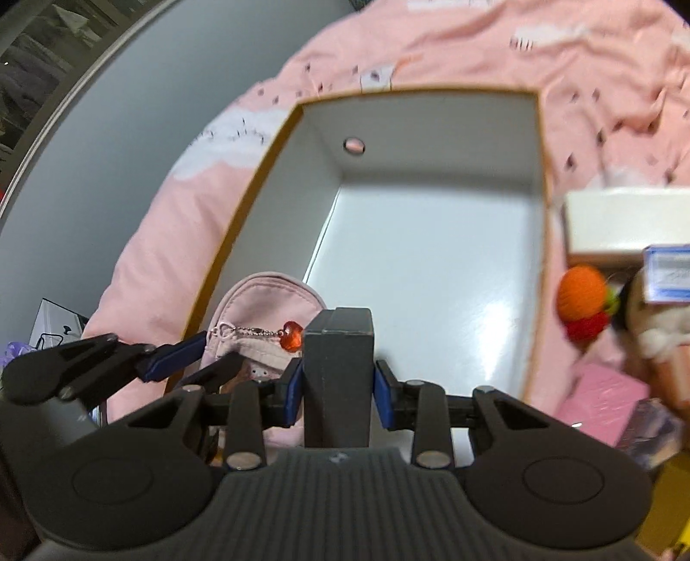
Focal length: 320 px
The spot at pixel column 114, row 198 or the spot at pixel column 423, row 183, which one's closer?
[A] the spot at pixel column 423, row 183
[B] the spot at pixel column 114, row 198
Answer: [A] the spot at pixel column 423, row 183
How much more remote from the camera is the spot at pixel column 406, row 234 than the spot at pixel column 458, row 133?
[A] 6.1 cm
[B] 4.1 cm
[C] 2.7 cm
Answer: [A] 6.1 cm
i need the depth for the spot at pixel column 618, row 294
[A] 17.5 cm
[B] 28.6 cm
Answer: [A] 17.5 cm
